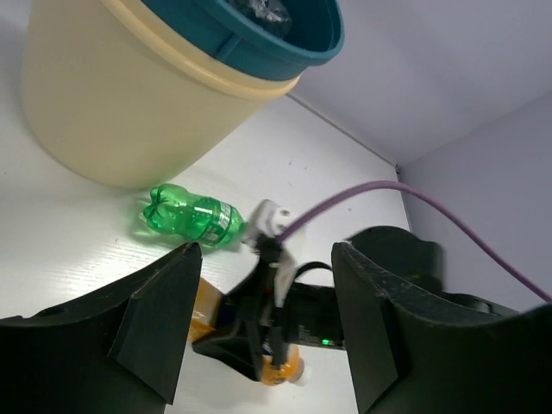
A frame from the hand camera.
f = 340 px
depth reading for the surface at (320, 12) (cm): 33.5
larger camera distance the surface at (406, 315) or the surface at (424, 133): surface at (424, 133)
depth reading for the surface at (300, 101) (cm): 80.0
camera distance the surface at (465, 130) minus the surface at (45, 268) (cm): 61.3
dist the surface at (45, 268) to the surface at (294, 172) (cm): 45.0
